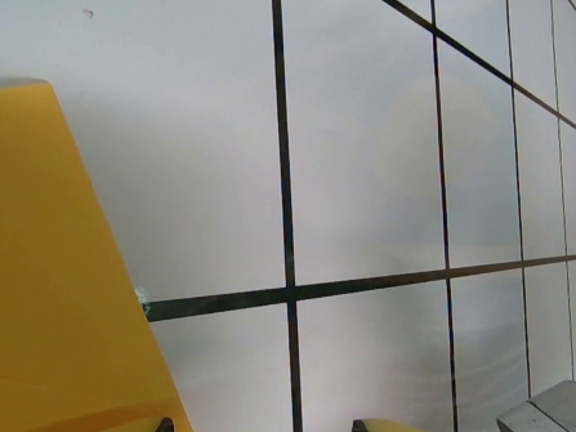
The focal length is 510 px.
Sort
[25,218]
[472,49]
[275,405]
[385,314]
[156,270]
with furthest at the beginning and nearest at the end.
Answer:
1. [472,49]
2. [385,314]
3. [275,405]
4. [156,270]
5. [25,218]

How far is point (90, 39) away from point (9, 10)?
0.049 feet

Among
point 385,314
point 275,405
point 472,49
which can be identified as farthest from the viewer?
point 472,49

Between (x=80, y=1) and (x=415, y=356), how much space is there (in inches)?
6.00

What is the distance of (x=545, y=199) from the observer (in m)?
0.331

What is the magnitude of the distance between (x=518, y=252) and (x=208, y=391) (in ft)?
0.741

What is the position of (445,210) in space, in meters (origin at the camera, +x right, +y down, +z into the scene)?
(0.064, -0.002, 0.213)

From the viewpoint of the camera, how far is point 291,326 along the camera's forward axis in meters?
0.133

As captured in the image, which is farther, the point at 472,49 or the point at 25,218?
the point at 472,49

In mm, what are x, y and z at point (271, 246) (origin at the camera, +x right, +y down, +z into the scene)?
(-4, 8, 130)

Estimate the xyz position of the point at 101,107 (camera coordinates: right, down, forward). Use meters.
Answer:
(-0.036, -0.021, 0.097)

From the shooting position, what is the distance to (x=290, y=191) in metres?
0.138

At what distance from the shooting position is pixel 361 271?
16.1 cm

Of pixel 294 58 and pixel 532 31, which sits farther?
pixel 532 31

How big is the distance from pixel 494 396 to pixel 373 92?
15.7cm

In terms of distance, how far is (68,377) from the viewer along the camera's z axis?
0.083m

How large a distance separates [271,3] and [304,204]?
54 millimetres

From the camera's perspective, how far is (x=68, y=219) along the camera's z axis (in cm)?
8.7

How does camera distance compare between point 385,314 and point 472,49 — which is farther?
point 472,49

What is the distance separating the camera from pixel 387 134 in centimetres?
18.1

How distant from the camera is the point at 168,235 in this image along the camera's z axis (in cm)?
10.5

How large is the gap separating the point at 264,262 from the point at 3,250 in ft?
0.209

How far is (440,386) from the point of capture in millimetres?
198
